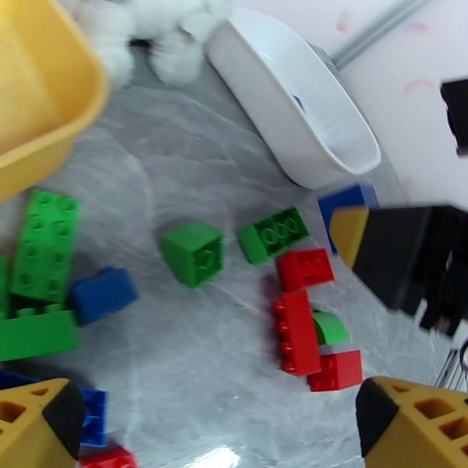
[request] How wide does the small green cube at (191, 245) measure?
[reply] It's about 42mm across.
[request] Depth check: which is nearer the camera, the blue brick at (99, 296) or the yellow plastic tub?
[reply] The blue brick is the nearer one.
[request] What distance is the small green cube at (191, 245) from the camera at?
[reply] I'd say 203mm.
